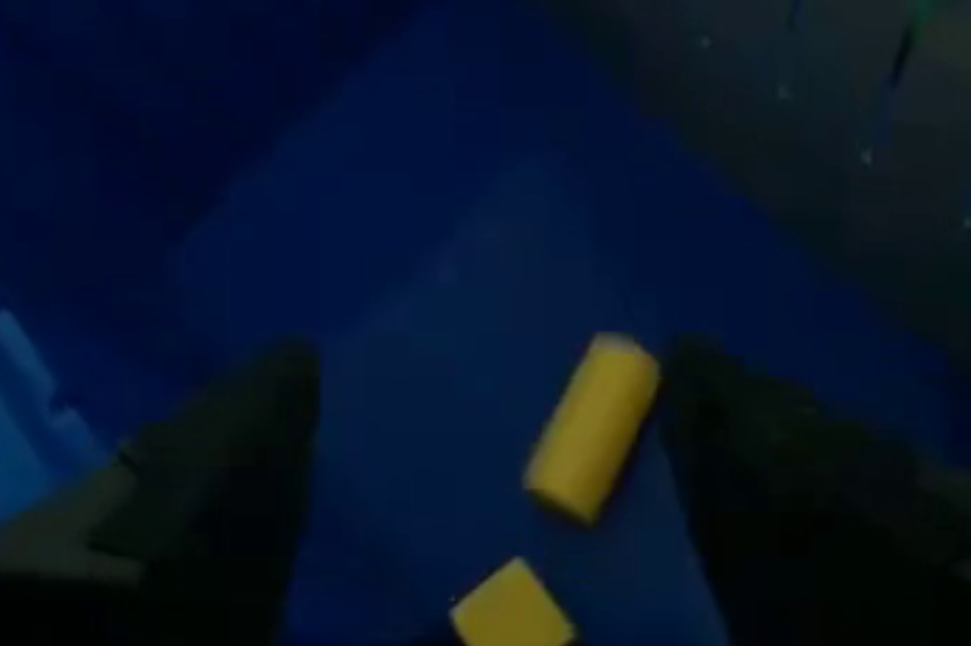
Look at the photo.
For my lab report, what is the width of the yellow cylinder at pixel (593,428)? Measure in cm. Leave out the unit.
2.9

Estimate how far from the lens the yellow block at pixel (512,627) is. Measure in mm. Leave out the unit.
301

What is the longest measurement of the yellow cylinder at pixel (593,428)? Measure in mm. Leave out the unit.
65

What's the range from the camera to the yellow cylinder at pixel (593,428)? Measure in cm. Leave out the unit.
32.6

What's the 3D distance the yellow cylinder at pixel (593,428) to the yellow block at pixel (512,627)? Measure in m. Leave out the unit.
0.073

